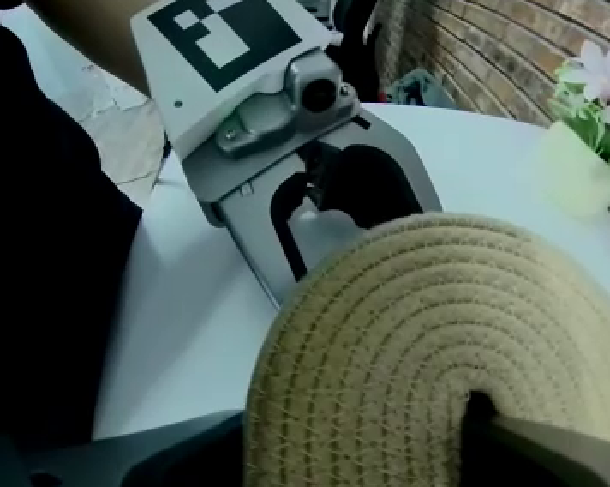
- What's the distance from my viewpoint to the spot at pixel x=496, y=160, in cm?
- About 27.9 centimeters from the camera.
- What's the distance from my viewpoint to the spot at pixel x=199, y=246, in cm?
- About 23.6 centimeters from the camera.
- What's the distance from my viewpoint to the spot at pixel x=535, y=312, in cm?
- About 7.1 centimeters from the camera.
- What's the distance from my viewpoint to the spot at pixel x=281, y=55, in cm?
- About 11.2 centimeters from the camera.
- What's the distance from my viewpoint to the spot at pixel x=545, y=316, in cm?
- About 6.9 centimeters from the camera.
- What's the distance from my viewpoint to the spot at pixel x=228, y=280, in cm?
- About 21.4 centimeters from the camera.
